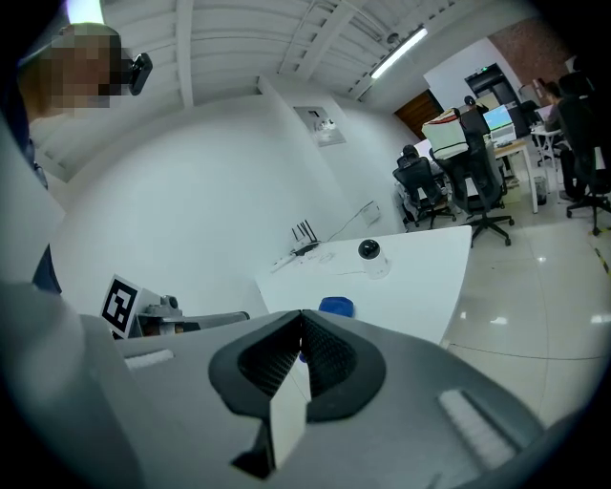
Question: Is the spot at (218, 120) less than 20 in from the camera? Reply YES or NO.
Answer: NO

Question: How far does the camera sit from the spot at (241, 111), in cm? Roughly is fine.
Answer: 123 cm

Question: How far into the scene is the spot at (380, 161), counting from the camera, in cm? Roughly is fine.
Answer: 205 cm

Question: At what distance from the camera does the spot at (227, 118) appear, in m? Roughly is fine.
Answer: 1.16 m

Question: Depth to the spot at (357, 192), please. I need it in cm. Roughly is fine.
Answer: 148 cm

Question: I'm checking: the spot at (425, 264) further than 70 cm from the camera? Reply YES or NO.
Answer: NO

